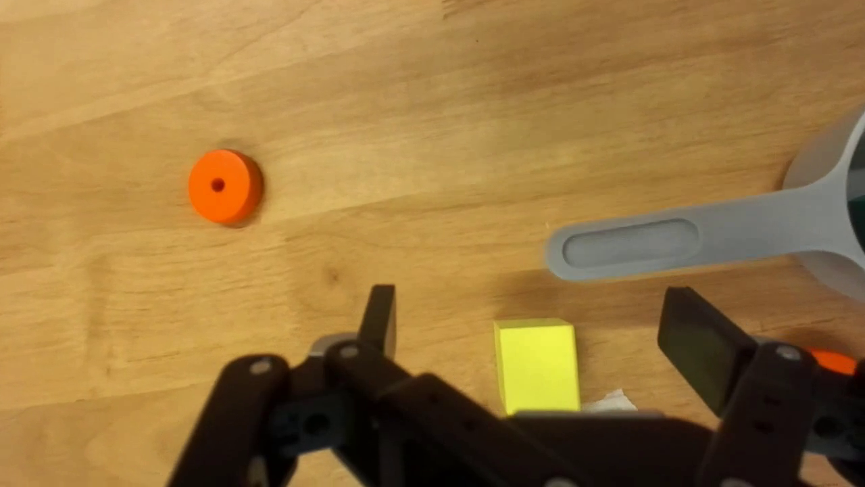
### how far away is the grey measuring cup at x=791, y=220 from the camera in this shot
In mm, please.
Around 148 mm

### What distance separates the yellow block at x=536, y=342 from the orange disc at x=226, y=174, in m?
Around 0.168 m

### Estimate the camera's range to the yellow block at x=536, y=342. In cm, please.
Around 19.3 cm

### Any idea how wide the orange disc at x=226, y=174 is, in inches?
Around 1.5 in

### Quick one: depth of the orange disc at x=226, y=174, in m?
Around 0.245 m

